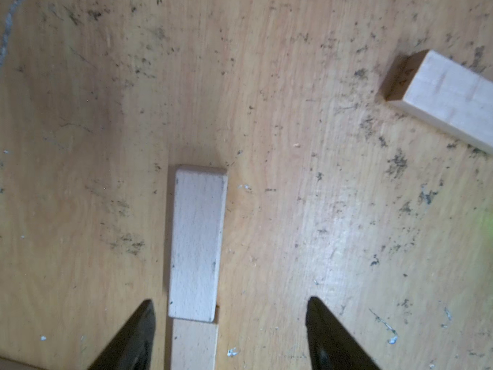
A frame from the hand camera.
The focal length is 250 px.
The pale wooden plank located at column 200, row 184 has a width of 2.9 centimetres.
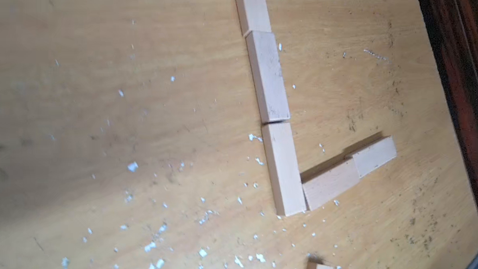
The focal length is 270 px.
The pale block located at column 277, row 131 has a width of 3.3 centimetres.
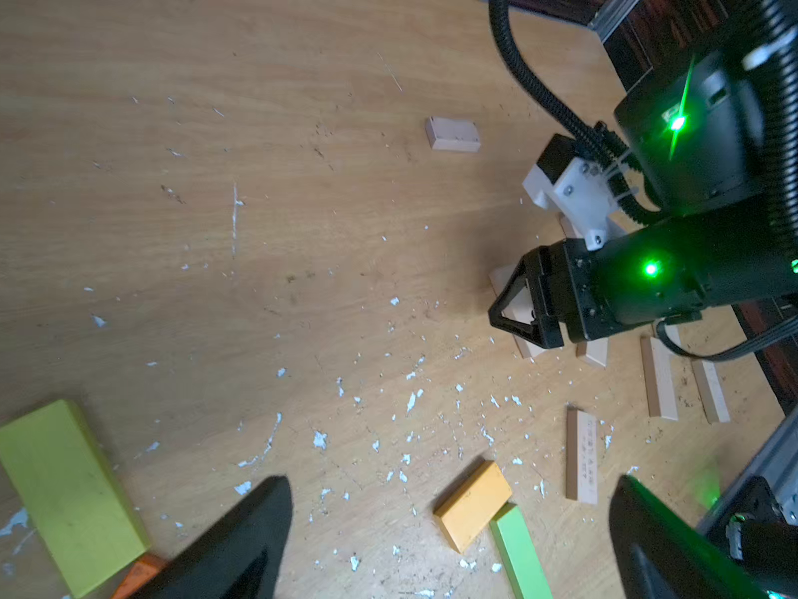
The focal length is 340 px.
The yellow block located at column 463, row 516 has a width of 3.2 centimetres.
